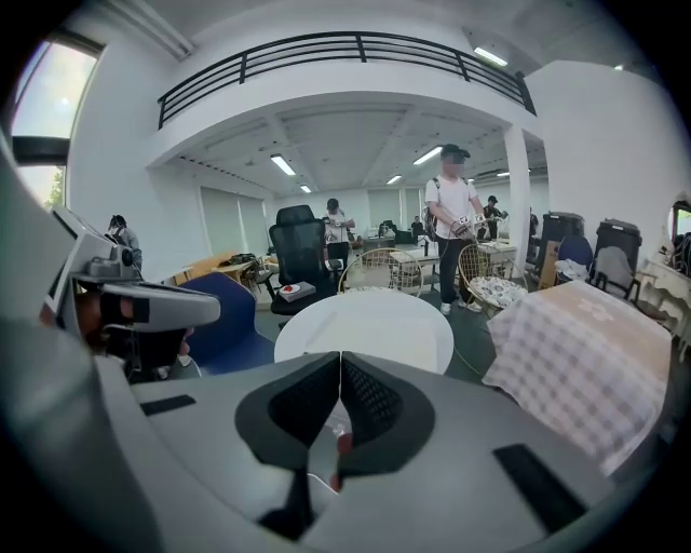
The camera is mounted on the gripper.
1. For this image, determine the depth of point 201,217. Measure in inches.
99.3 in
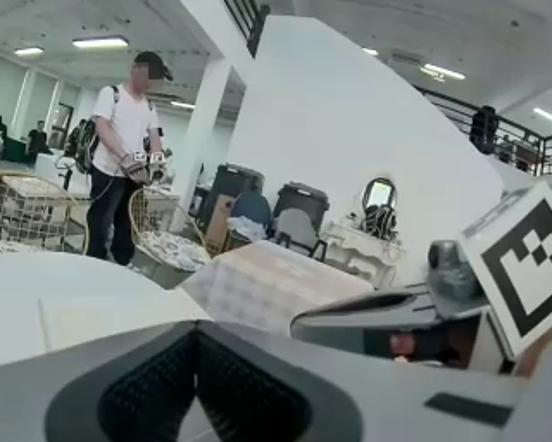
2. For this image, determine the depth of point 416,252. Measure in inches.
139.3 in
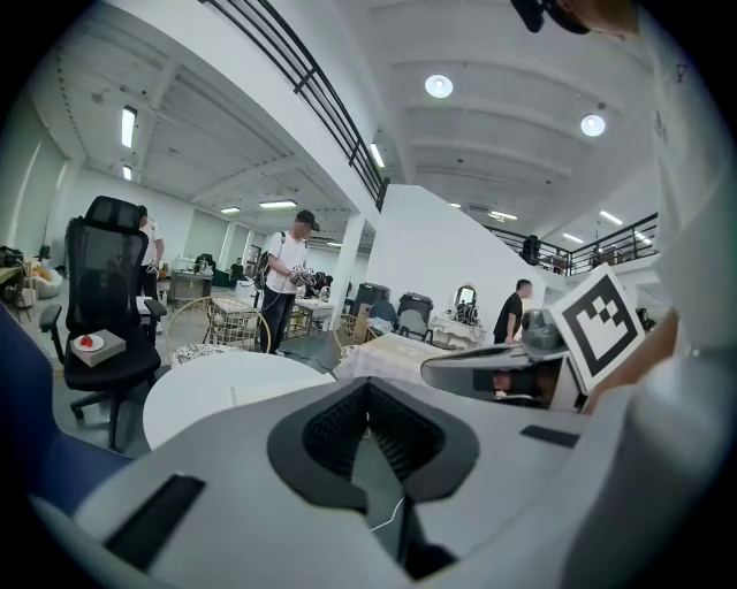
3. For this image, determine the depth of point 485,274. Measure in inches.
126.2 in
